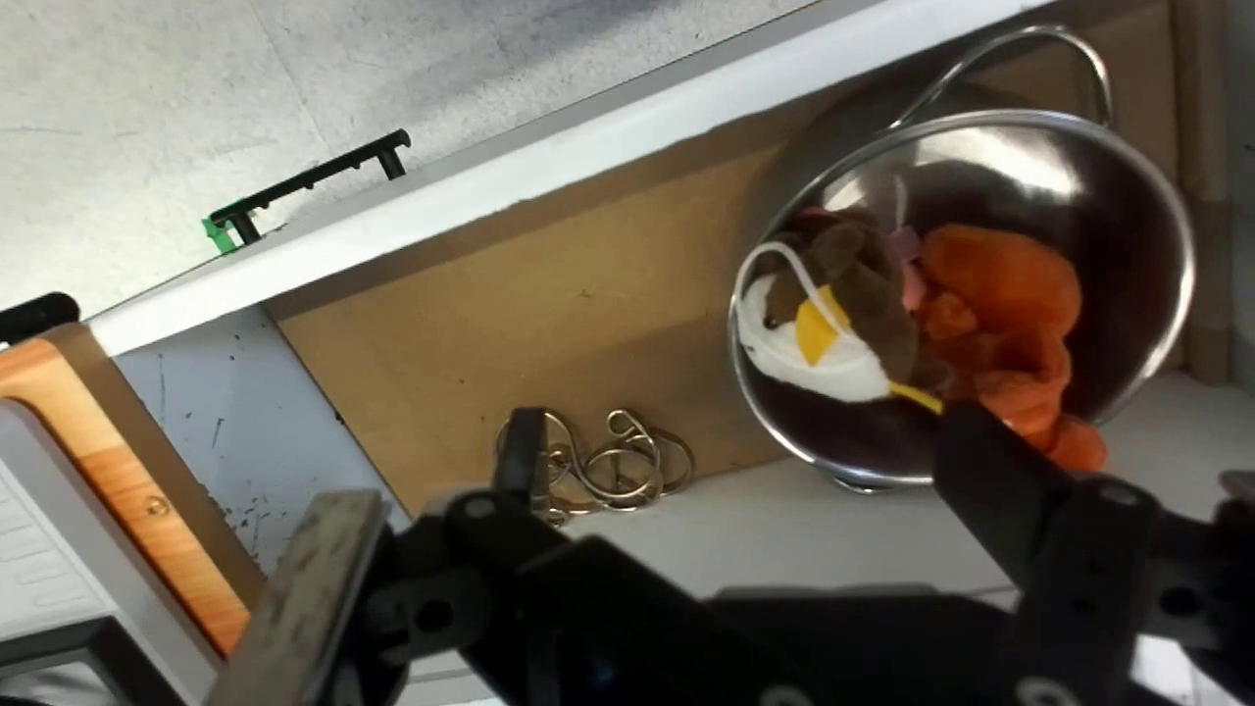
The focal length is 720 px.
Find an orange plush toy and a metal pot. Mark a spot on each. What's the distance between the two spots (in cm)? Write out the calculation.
Orange plush toy: pixel (1000, 310), depth ≈ 19.8 cm
Metal pot: pixel (1022, 170), depth ≈ 21.1 cm
Gap in the image plane ≈ 4.4 cm
Depth gap = 21.1 - 19.8 = 1.3 cm
Distance = sqrt(gap in the image plane^2 + depth gap^2) = sqrt(4.4^2 + 1.3^2) = 4.6 cm
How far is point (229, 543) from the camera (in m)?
0.234
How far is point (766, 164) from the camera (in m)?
0.234
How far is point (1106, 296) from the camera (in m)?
0.207
